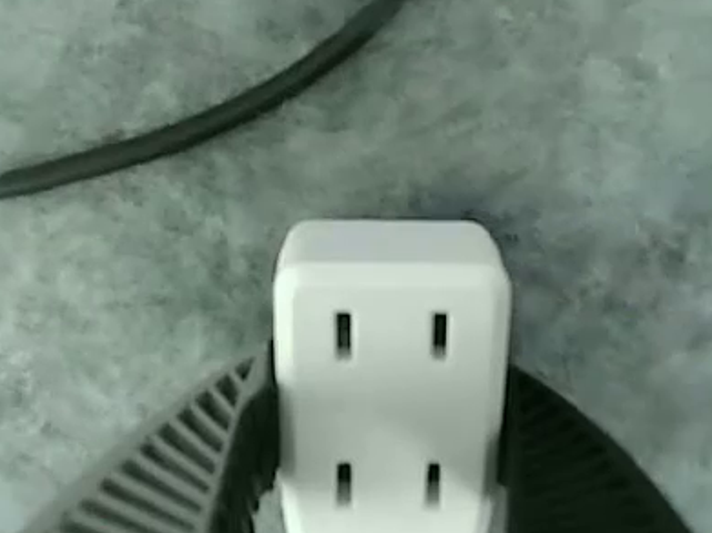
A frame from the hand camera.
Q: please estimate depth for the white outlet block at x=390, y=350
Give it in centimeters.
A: 10.5 centimeters
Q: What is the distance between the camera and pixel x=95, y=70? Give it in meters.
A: 0.123 meters
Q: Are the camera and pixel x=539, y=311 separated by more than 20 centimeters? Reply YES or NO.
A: NO
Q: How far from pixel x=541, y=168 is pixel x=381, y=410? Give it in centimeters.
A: 4.4 centimeters
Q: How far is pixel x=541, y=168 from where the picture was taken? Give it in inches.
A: 4.8 inches
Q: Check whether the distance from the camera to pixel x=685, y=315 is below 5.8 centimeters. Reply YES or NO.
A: NO
